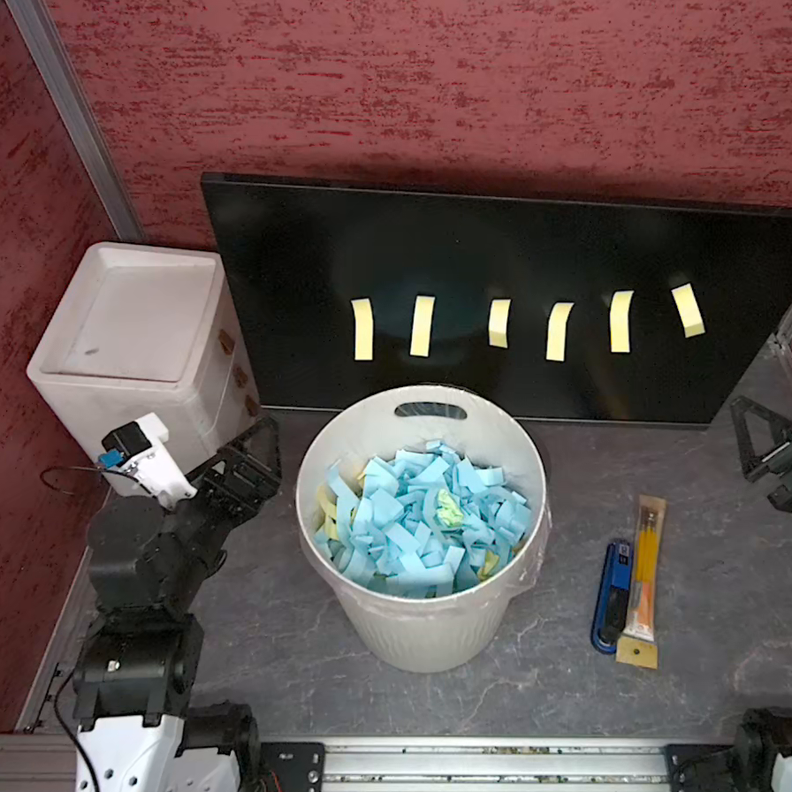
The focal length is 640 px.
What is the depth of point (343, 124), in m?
0.948
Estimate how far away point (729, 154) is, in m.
0.994
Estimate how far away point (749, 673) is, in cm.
83.8
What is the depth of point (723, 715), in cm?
80.4
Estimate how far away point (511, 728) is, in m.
0.792
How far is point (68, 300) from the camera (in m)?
0.873
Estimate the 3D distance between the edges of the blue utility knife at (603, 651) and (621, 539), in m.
0.150
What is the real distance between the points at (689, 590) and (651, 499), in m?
0.145
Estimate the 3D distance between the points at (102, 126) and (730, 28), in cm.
90.6
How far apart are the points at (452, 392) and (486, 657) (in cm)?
36.7
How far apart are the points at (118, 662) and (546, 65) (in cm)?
85.6
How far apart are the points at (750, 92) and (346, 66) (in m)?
0.574
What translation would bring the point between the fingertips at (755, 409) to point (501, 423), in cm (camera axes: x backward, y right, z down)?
-11.0, -24.2, 2.1
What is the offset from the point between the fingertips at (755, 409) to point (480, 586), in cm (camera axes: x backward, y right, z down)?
3.1, -27.3, 16.5
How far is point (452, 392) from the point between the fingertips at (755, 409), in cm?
32.3
